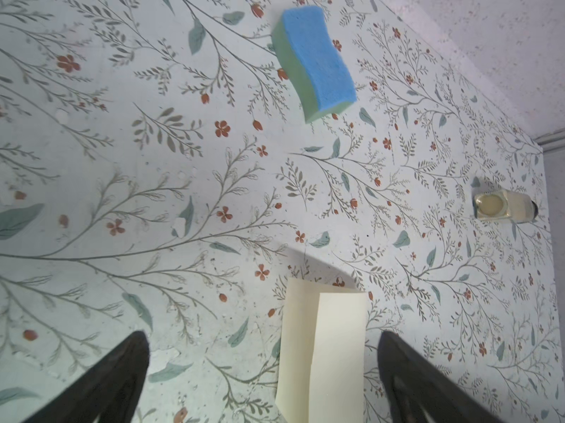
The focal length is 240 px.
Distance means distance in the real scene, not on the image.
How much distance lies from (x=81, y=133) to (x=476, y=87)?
66.1 centimetres

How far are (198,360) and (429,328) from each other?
0.295 metres

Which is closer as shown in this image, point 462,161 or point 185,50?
point 185,50

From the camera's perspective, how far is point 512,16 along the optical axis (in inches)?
17.06

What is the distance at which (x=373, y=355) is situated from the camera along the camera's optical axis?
0.275 metres

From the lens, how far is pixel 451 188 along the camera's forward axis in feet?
1.330

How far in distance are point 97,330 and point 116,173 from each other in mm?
109

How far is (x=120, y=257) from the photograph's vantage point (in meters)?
0.172

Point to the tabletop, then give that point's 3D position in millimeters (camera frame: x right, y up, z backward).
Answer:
[90, 183], at (-147, 20, -169)

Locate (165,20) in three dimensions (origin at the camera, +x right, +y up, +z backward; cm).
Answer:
(-11.3, 17.2, -21.7)

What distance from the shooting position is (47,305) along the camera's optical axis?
0.147 m

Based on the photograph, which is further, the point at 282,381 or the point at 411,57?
the point at 411,57

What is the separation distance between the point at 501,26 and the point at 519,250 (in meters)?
0.376

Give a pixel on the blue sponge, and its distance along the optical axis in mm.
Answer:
(313, 62), 258 mm

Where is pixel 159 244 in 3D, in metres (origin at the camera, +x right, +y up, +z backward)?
(-0.102, -0.025, -0.186)

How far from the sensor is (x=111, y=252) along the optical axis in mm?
169

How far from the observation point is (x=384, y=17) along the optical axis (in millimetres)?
393

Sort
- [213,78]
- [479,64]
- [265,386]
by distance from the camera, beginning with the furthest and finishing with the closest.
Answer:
1. [479,64]
2. [213,78]
3. [265,386]

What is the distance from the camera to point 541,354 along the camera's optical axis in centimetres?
45.7
